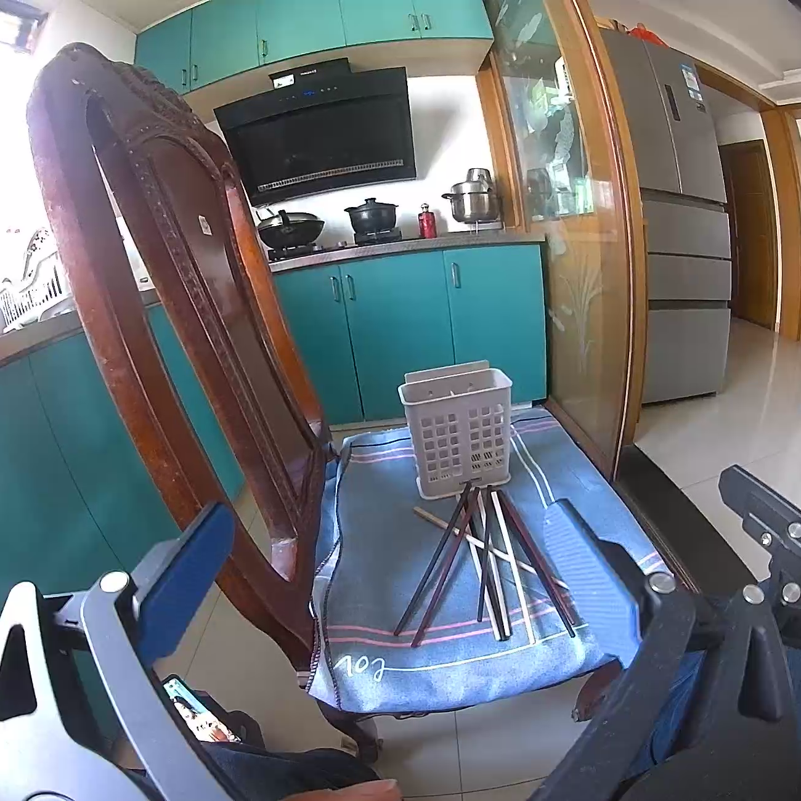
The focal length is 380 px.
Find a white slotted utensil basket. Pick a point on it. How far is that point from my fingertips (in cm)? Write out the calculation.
Where the fingertips would meet: pixel (386, 496), depth ≈ 13.1 cm
White slotted utensil basket: pixel (456, 407), depth ≈ 46.8 cm
Ahead = object depth − fingertip depth = 46.8 − 13.1 = 33.7 cm
Right of the fingertips ≈ 8.7 cm
Down from the fingertips ≈ -2.2 cm
Total distance = √(ahead² + right² + down²) = √(33.7² + 8.7² + (-2.2)²) = 34.9 cm
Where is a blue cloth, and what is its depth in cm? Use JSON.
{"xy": [373, 546], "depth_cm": 43.5}
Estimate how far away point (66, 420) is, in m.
0.540
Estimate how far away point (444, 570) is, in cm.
38.4
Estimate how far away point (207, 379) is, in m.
0.303
